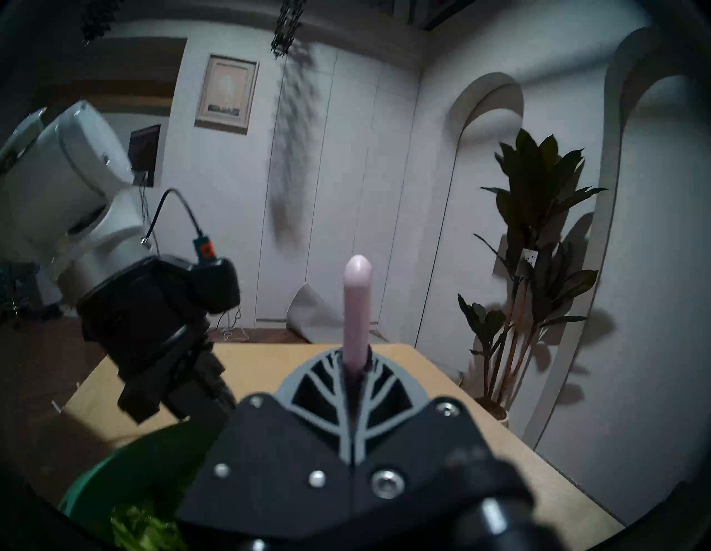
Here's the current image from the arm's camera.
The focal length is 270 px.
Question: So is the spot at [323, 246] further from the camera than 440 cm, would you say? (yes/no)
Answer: No

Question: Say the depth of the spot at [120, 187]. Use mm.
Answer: 164 mm

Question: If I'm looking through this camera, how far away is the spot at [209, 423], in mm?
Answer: 199 mm

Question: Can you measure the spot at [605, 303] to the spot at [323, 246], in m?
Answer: 1.969 m

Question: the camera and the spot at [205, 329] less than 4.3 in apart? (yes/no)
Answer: No

